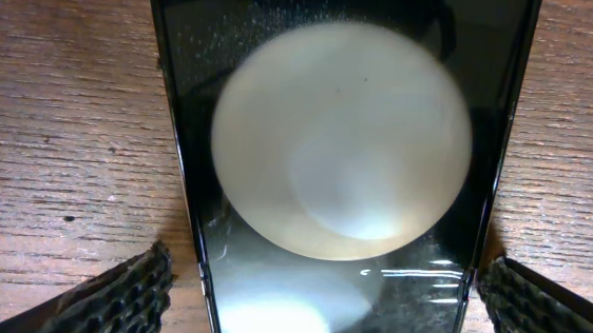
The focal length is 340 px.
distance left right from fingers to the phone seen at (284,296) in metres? left by 0.014 metres
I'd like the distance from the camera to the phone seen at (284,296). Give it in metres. 0.099 metres
